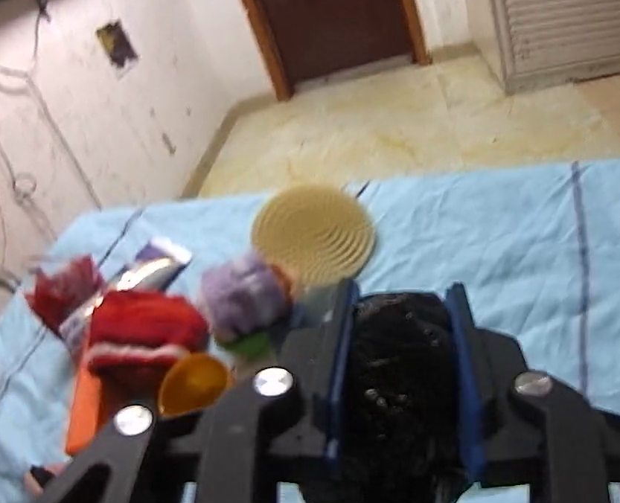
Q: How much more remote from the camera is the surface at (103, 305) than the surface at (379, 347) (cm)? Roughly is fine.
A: 17
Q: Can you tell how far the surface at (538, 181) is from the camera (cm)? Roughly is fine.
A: 25
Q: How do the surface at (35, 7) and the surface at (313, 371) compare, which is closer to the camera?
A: surface at (313, 371)
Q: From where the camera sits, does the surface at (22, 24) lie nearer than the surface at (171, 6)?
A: yes
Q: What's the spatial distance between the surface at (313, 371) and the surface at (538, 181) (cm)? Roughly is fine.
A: 23
